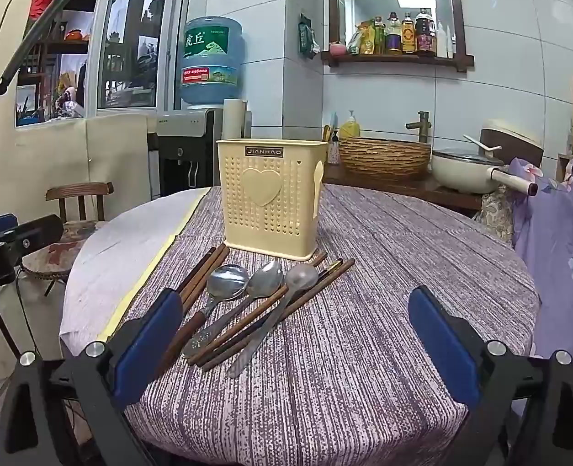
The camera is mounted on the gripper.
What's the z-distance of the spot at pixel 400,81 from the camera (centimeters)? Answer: approx. 112.1 centimeters
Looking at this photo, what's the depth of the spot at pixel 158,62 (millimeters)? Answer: approx. 1011 millimeters
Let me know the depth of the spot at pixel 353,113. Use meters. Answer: approx. 1.289 meters
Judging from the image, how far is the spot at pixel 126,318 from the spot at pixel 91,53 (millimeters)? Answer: approx. 1074 millimeters
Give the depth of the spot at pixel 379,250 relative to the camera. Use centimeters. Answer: approx. 40.3 centimeters
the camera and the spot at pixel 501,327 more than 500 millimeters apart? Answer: no
